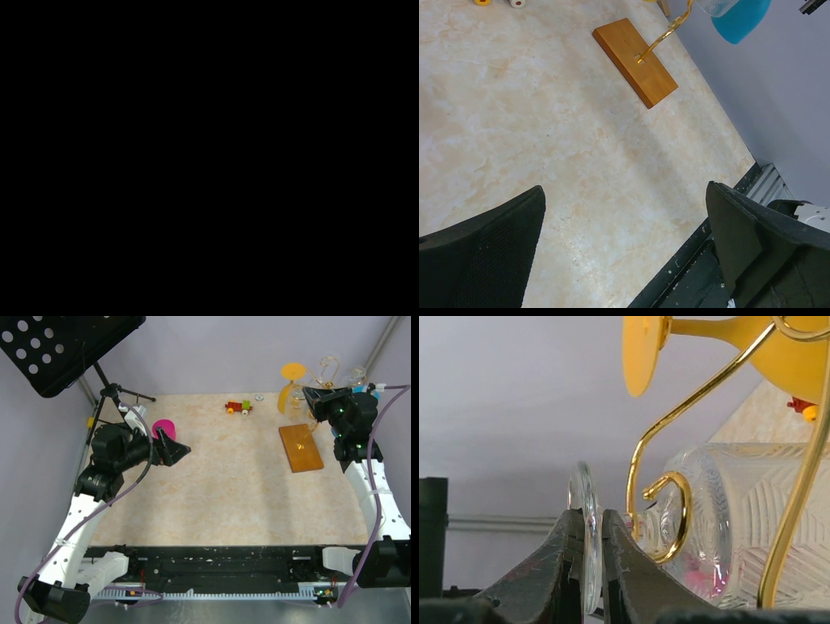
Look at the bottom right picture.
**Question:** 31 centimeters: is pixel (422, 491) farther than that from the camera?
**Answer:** yes

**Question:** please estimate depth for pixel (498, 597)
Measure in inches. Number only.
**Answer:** 3.0

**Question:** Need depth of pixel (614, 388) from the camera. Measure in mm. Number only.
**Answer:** 649

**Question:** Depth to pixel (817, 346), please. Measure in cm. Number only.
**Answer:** 21.7

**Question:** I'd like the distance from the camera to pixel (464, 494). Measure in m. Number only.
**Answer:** 0.887

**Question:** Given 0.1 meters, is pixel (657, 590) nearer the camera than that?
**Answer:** yes

